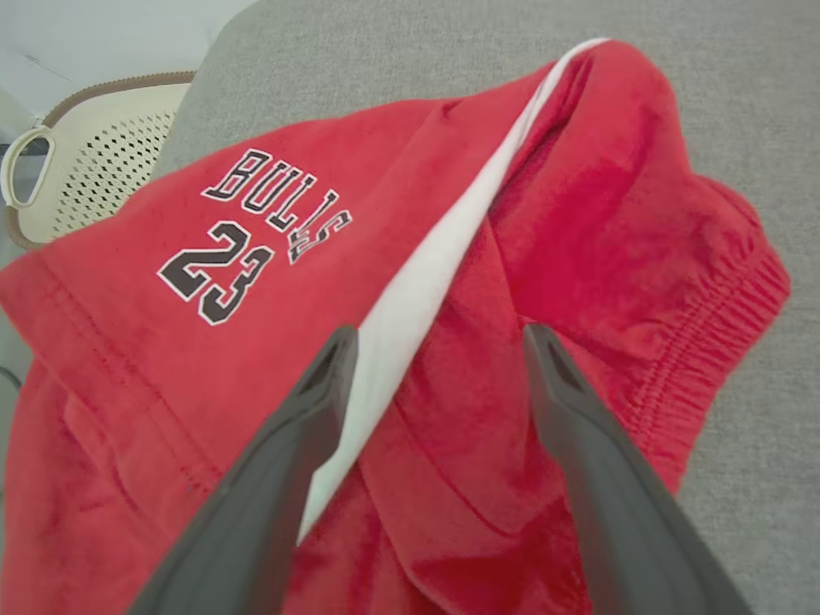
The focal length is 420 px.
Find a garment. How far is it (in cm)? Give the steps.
Location: (448, 220)
Edge pixels: (34, 350), (773, 318)
Apparent size = sqrt((773 - 34)^2 + (350 - 318)^2) = 740 px
True size ≈ 20.3 cm
Depth = focal length * true size / apparent size = 420 * 20.3 / 740 = 11.5 cm
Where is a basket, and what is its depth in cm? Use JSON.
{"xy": [103, 129], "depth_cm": 49.8}
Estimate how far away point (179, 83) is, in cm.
47.1
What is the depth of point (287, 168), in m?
0.152
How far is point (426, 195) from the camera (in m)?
0.125
